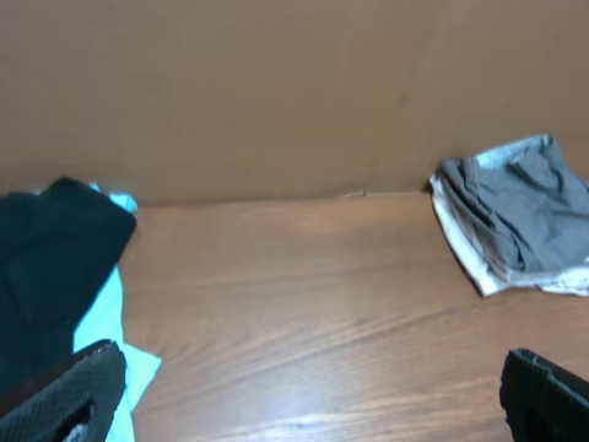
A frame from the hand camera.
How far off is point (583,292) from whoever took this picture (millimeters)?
about 715 mm
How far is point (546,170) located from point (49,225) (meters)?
about 0.873 m
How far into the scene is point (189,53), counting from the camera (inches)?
about 19.6 in
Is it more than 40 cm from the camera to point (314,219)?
yes
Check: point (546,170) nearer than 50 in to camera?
yes
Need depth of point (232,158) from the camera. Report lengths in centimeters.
about 65.6 cm
